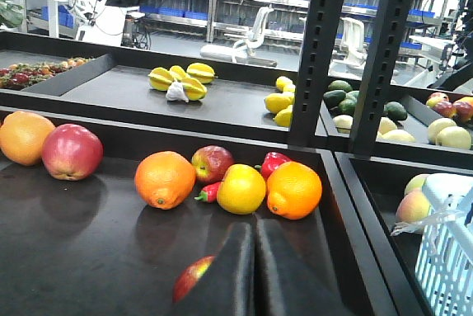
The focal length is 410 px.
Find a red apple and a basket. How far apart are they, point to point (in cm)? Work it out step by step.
Red apple: pixel (72, 149), depth ≈ 67.8 cm
Basket: pixel (471, 273), depth ≈ 41.2 cm
Difference across the image ≈ 53.2 cm
Depth difference = 67.8 - 41.2 = 26.6 cm
Straight-line distance = sqrt(difference across the image^2 + depth difference^2) = sqrt(53.2^2 + 26.6^2) = 59.5 cm
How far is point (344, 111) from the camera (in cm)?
127.6
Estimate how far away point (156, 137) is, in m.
0.81
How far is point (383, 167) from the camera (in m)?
0.81
